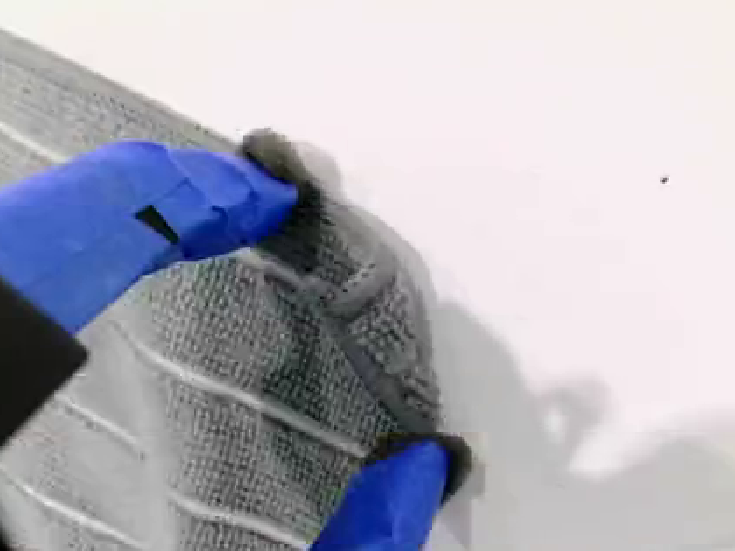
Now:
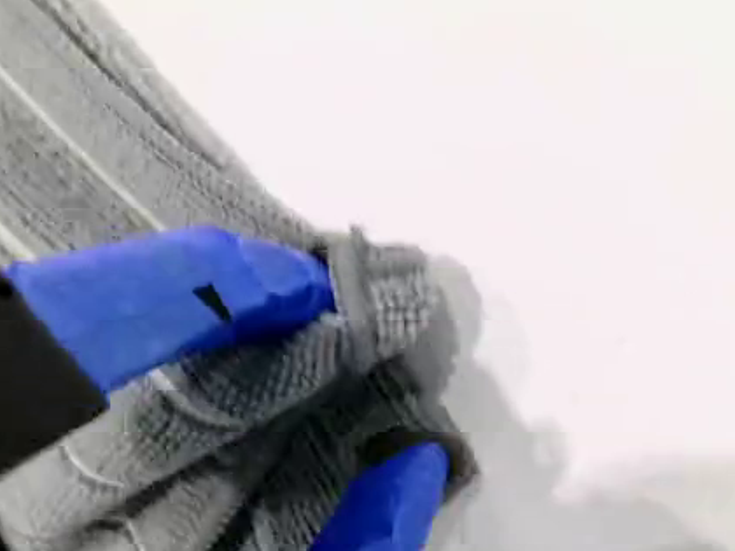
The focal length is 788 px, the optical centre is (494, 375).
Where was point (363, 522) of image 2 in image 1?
on the gripper
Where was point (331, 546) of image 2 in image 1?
on the gripper
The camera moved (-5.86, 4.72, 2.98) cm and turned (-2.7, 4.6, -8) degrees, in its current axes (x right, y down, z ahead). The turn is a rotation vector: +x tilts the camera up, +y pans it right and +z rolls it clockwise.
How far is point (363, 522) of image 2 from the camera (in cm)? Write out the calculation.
Match in image 1: it moves with the camera, so can't triangulate
Estimated depth ≈ 12.3 cm
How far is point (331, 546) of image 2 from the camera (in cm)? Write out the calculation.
Match in image 1: it moves with the camera, so can't triangulate
Estimated depth ≈ 11.8 cm
